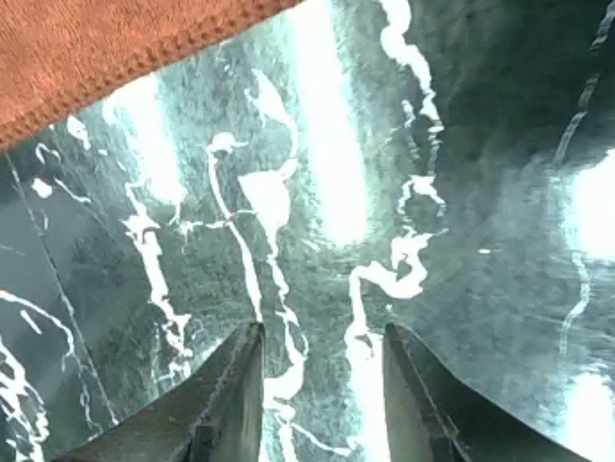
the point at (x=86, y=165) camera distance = 8.5 in
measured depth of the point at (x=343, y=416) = 9.2 in
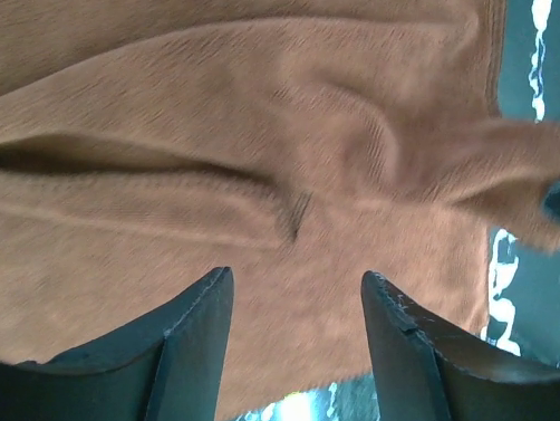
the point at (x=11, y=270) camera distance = 8.0 in
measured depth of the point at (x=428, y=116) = 8.2 in
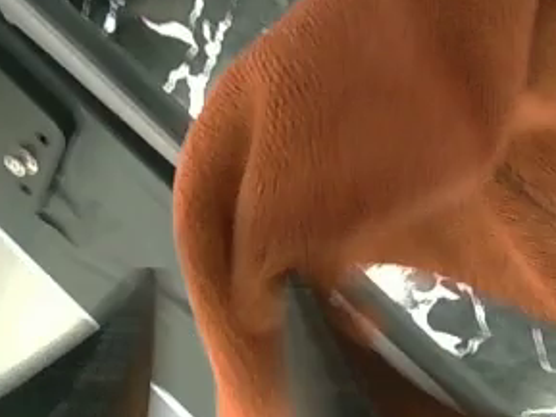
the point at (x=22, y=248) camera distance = 15.6 in
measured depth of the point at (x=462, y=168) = 6.9 in
